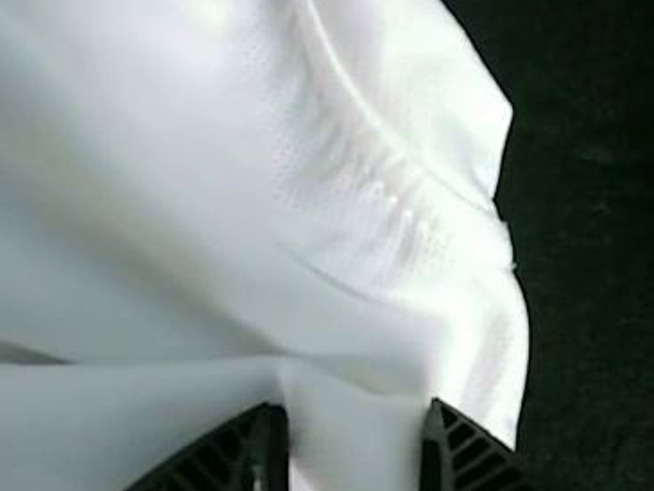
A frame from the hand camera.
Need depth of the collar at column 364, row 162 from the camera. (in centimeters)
Looks like 14.1 centimeters.
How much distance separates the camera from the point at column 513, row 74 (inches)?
About 5.9 inches from the camera.
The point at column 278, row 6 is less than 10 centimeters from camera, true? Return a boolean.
False
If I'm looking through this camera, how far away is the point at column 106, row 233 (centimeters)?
Around 14.3 centimeters.
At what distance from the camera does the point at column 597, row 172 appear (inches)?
The camera is 5.9 inches from the point at column 597, row 172.
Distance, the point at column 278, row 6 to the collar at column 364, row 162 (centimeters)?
Around 3.1 centimeters.
